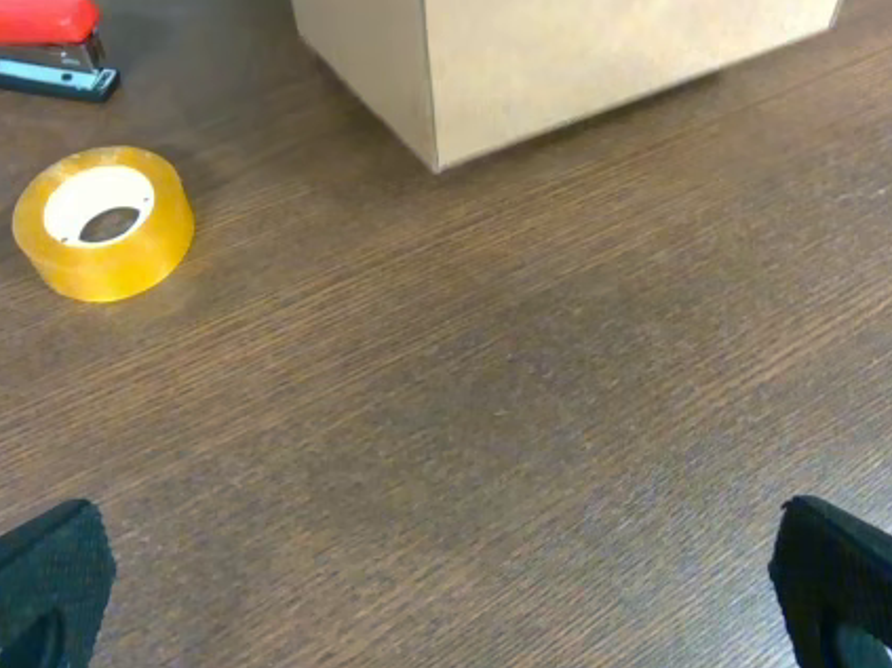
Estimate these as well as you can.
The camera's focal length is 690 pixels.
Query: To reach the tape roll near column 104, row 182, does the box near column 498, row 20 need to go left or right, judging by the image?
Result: Left
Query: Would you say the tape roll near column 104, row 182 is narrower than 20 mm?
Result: No
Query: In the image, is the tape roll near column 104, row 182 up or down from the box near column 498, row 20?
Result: Down
